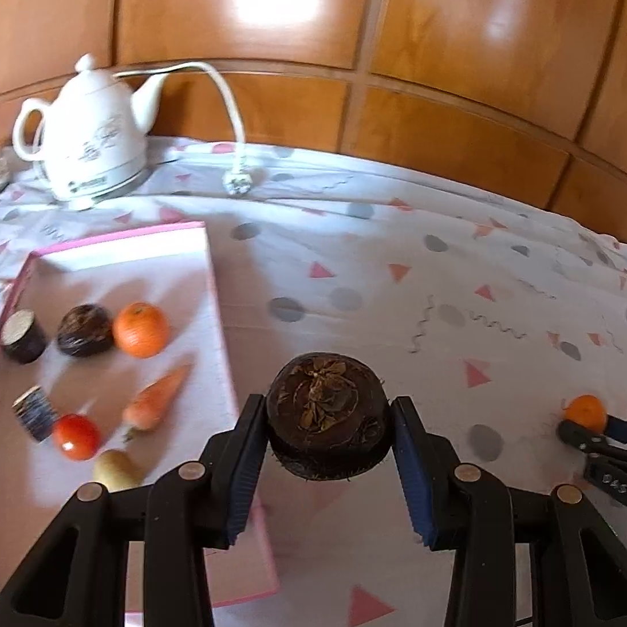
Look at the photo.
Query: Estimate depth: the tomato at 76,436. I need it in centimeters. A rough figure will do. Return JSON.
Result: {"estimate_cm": 15}
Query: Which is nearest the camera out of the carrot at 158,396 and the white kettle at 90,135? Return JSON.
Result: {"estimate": "carrot"}
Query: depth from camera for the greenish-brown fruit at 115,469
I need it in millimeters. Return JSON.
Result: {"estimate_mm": 147}
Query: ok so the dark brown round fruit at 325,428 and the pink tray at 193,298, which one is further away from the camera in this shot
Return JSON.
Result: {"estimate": "pink tray"}
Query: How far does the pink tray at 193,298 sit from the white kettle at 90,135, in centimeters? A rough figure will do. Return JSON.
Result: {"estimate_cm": 27}
